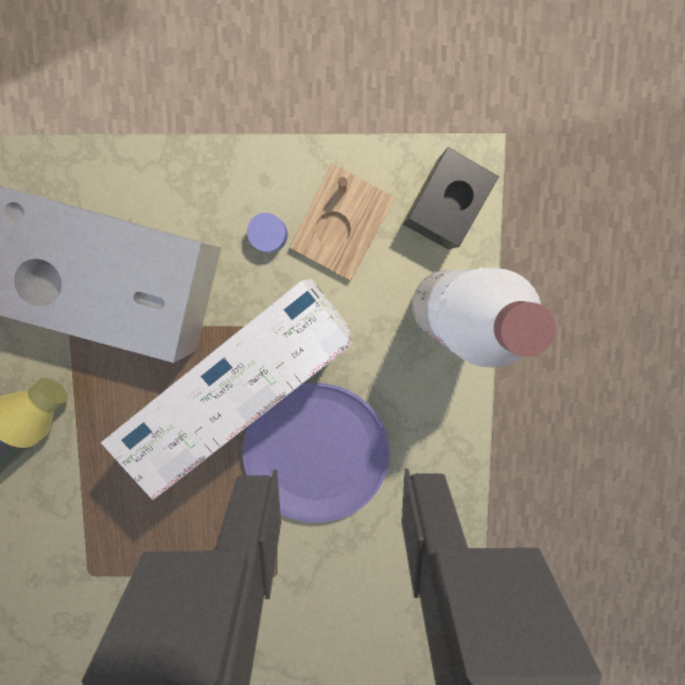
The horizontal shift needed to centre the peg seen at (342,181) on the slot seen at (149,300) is 19 cm.
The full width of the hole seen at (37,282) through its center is 4 cm.
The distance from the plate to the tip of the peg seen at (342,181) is 4 cm.
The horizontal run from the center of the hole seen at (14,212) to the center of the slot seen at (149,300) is 13 cm.
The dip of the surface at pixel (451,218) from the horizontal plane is 0 degrees.
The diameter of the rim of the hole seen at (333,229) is 3 cm.
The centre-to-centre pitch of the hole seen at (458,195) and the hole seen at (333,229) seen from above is 11 cm.
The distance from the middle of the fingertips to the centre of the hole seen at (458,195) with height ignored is 15 cm.
